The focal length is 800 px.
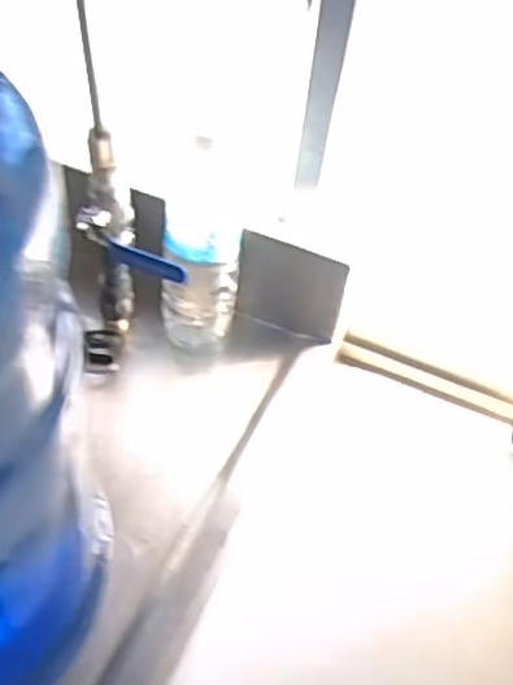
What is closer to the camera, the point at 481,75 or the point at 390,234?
the point at 481,75

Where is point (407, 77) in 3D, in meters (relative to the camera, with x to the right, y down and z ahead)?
(0.109, -0.193, 0.605)

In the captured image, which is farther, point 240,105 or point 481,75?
point 240,105

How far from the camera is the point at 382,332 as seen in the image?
0.750 meters

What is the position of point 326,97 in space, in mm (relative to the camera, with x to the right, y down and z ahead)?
(53, -187, 631)

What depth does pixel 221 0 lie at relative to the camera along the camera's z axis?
623 millimetres

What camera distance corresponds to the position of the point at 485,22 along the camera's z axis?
0.566 meters

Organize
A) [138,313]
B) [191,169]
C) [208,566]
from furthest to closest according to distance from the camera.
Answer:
1. [138,313]
2. [191,169]
3. [208,566]

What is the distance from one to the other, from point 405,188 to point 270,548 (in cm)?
31.1

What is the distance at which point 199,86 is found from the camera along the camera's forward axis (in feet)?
2.078

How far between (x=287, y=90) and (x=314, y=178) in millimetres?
74

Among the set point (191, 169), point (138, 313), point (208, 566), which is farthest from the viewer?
point (138, 313)

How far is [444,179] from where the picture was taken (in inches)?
25.88

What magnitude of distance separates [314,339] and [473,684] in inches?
12.89

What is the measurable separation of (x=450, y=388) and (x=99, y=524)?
0.367 metres

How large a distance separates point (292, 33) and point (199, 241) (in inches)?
6.89

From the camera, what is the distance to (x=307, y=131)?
0.659 metres

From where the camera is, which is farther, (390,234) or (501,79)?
(390,234)

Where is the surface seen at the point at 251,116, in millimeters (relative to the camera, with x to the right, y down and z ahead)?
(-5, -180, 655)

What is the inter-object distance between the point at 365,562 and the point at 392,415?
18.1 centimetres

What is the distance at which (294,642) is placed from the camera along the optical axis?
53.7 centimetres

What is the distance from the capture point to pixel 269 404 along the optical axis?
2.317ft

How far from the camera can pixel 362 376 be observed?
0.757 metres
